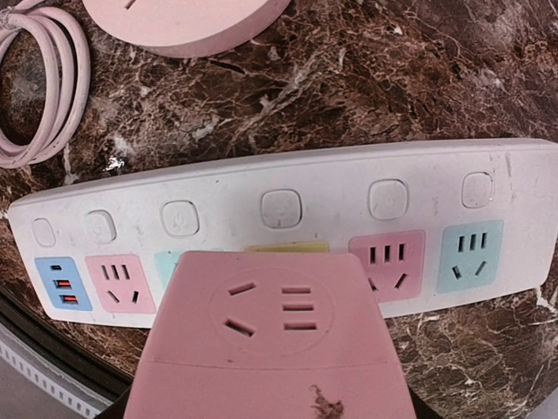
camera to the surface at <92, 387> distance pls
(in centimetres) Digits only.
20.8
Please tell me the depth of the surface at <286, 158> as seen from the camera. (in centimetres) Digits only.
11.5
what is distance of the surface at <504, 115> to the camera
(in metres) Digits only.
0.128
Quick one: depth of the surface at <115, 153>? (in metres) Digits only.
0.144
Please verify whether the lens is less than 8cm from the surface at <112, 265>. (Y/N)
N.
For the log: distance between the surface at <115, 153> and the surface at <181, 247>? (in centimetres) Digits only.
6.6
